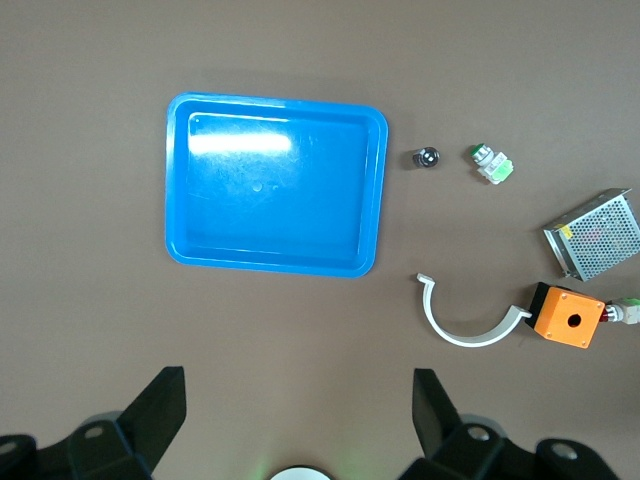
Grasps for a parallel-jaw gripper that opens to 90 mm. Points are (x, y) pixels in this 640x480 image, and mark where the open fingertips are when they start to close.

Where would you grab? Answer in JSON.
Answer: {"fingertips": [[473, 176], [500, 148]]}

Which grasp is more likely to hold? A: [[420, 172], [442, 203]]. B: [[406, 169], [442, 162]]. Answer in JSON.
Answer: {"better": "B", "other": "finger_hits_object"}

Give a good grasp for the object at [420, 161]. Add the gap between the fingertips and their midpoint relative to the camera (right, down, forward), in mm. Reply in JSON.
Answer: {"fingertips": [[421, 142], [425, 173]], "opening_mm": 49, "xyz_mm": [155, -134, 599]}

